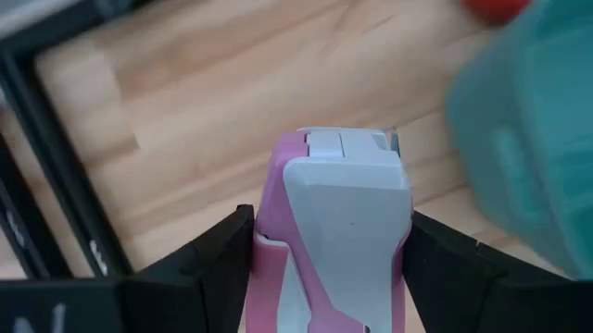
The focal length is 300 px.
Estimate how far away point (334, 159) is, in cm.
8.3
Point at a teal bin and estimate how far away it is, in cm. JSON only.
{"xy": [520, 103], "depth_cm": 14.1}
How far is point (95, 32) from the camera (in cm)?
24.5
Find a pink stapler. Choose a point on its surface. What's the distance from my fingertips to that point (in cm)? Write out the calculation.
Where the fingertips would meet: at (326, 222), depth ≈ 11.0 cm
Pink stapler: at (334, 222), depth ≈ 8.3 cm
Ahead = object depth − fingertip depth = 8.3 − 11.0 = -2.7 cm
Right of the fingertips ≈ 0.0 cm
Down from the fingertips ≈ -0.4 cm
Distance = √(ahead² + right² + down²) = √((-2.7)² + 0.0² + (-0.4)²) = 2.7 cm
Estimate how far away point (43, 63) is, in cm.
24.7
